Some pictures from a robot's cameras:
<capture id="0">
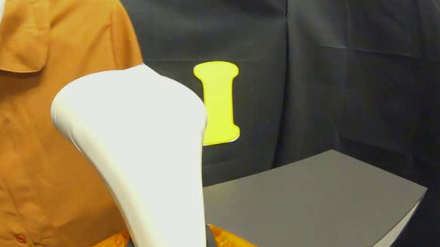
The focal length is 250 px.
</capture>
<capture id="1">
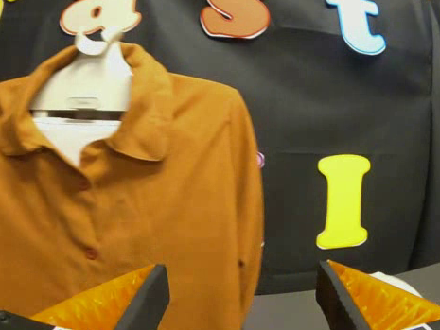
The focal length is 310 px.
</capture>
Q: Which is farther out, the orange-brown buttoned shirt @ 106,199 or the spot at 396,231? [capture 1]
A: spot at 396,231
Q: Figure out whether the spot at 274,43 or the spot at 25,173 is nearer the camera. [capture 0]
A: spot at 25,173
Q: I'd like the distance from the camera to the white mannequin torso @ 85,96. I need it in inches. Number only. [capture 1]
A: 13.9
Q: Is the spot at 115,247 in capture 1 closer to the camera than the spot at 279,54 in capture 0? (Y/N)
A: Y
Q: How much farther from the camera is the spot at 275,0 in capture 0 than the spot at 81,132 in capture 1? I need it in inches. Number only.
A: 21.5
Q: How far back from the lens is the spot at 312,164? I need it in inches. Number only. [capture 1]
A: 33.8
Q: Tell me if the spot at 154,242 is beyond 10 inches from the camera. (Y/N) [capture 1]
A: Y
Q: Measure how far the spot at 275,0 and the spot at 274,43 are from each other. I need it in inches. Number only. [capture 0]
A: 8.5
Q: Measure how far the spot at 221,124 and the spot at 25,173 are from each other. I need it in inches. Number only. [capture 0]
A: 28.7
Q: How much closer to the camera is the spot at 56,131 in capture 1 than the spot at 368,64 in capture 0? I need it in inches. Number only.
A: 16.5
